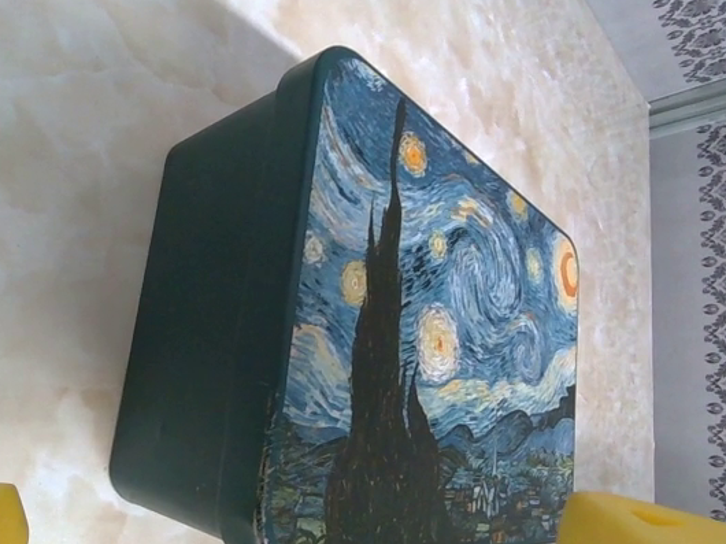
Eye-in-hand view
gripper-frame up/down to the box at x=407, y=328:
Up by 5 millimetres.
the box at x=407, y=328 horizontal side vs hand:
Right.
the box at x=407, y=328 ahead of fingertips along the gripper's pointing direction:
63 millimetres.
